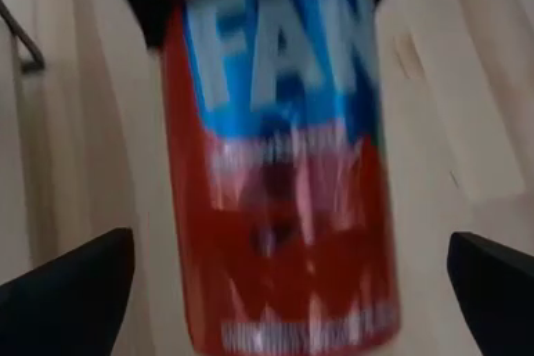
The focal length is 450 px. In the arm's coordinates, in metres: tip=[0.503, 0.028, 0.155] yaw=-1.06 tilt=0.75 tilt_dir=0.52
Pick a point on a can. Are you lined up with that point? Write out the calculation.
Can: at (280, 186)
Spot straight below the gripper: (304, 256)
Error right in the image ~ -0.006 m
Error up in the image ~ 0.015 m
Image right, in the arm's axes = (cos(yaw), sin(yaw)) = (cos(-1.06), sin(-1.06)) = (0.489, -0.872)
Image up, in the arm's axes = (-sin(yaw), cos(yaw)) = (0.872, 0.489)
Move = error right * image right + error up * image up = -0.006 * (0.489, -0.872) + 0.015 * (0.872, 0.489) = (0.010, 0.013) m
New position = tip + move = (0.503, 0.028) + (0.010, 0.013) = (0.513, 0.041) m
Length of the move = sqrt(0.010**2 + 0.013**2) = 0.016 m
Lined up (within 0.02 m)? 0.016 < 0.02, so yes
